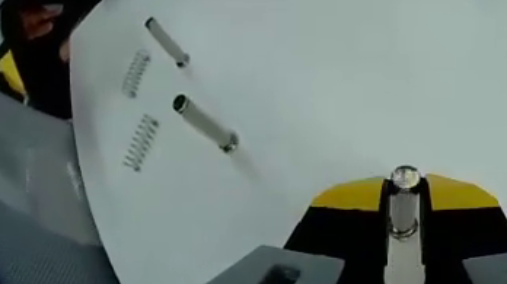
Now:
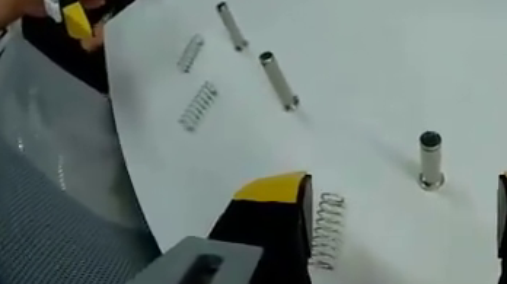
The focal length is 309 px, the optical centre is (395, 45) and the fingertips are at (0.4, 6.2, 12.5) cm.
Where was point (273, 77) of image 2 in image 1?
[196, 121]
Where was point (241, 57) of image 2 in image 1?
[183, 76]
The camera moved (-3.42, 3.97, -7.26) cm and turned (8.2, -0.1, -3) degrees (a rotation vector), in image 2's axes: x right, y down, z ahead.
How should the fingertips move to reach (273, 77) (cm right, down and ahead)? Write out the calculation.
In image 1: (196, 121)
Lens distortion: too large to triangulate
Estimated depth ≈ 22.6 cm
Right of the camera ≈ -9.5 cm
Down from the camera ≈ 2.6 cm
From the fingertips = (right, down, depth) - fingertips = (-9.5, 2.6, 22.6) - (0.4, 6.2, 12.5) = (-9.9, -3.6, 10.1) cm
Between the fingers? no
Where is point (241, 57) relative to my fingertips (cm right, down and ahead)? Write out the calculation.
In image 1: (183, 76)
Lens distortion: too large to triangulate
Estimated depth ≈ 30.9 cm
Right of the camera ≈ -16.9 cm
Down from the camera ≈ 1.4 cm
From the fingertips = (right, down, depth) - fingertips = (-16.9, 1.4, 30.9) - (0.4, 6.2, 12.5) = (-17.3, -4.8, 18.4) cm
Between the fingers? no
